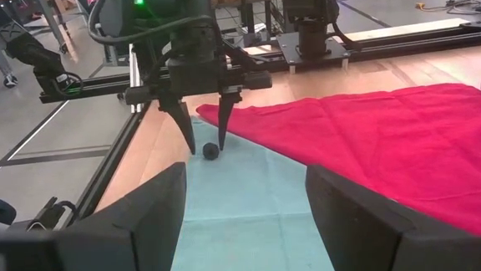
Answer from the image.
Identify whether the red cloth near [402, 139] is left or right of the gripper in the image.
right
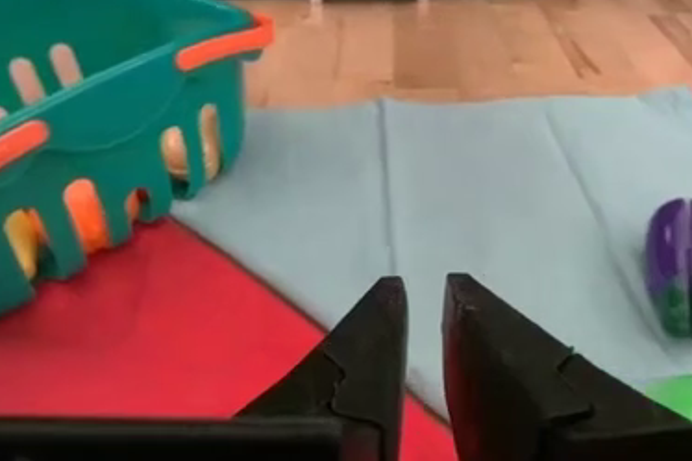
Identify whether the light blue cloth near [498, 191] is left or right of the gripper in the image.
right
